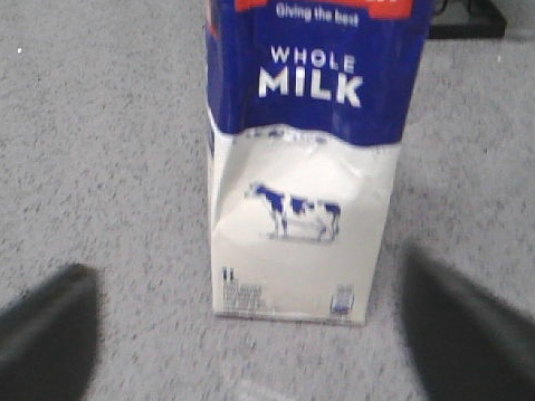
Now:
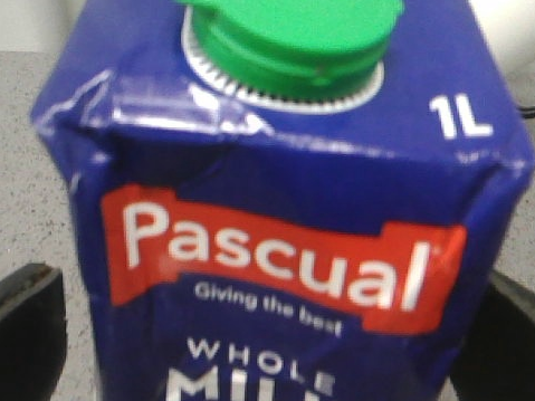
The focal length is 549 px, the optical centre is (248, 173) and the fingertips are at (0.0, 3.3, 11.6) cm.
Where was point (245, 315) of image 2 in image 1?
[305, 25]
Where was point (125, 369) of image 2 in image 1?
[237, 65]
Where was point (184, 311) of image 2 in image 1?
[270, 27]
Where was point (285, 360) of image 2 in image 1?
[327, 54]
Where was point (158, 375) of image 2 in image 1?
[254, 72]
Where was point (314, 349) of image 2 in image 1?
[343, 39]
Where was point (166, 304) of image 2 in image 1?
[260, 21]
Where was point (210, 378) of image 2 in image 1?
[283, 76]
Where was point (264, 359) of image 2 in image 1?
[314, 56]
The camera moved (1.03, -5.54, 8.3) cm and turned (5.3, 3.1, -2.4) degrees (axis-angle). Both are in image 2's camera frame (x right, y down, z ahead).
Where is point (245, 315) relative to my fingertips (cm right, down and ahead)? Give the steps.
In image 1: (305, 25)
Lens distortion: small
Without the rotation = (305, 25) rotated by (-5.3, -3.1, 2.4) degrees = (279, 81)
Shift in y = 81 - 315 = -234 px
Pixels from centre = 81 - 173 = -92 px
Depth = (focal length * move down - pixels from centre * move ahead) / shift = (549 * (-5.54) - (-92) * 8.3) / (-234) = (-3041.46 - (-763.6)) / (-234) = -2277.86 / (-234) = 9.7 cm
Right of the camera = (x - centre x) * depth / focal length = (245 - 248) * 9.7 / 549 = -0.1 cm
Down from the camera = (y - centre y) * depth / focal length = (315 - 173) * 9.7 / 549 = 2.5 cm
From the fingertips = (right, down, depth) - fingertips = (-0.1, 2.5, 9.7) - (0.0, 3.3, 11.6) = (-0.1, -0.8, -1.9) cm
Is that point where the fingertips would close? maybe
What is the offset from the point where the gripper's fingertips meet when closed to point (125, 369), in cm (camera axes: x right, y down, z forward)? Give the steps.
In image 1: (237, 65)
Lens distortion: small
Without the rotation = (237, 65) rotated by (-5.3, -3.1, 2.4) degrees = (211, 116)
Shift in y = 116 - 369 = -253 px
Pixels from centre = 116 - 173 = -57 px
Depth = (focal length * move down - pixels from centre * move ahead) / shift = (549 * (-5.54) - (-57) * 8.3) / (-253) = (-3041.46 - (-473.1)) / (-253) = -2568.36 / (-253) = 10.2 cm
Right of the camera = (x - centre x) * depth / focal length = (125 - 248) * 10.2 / 549 = -2.3 cm
Down from the camera = (y - centre y) * depth / focal length = (369 - 173) * 10.2 / 549 = 3.6 cm
From the fingertips = (right, down, depth) - fingertips = (-2.3, 3.6, 10.2) - (0.0, 3.3, 11.6) = (-2.3, 0.3, -1.4) cm
Is that point where the fingertips would close? maybe
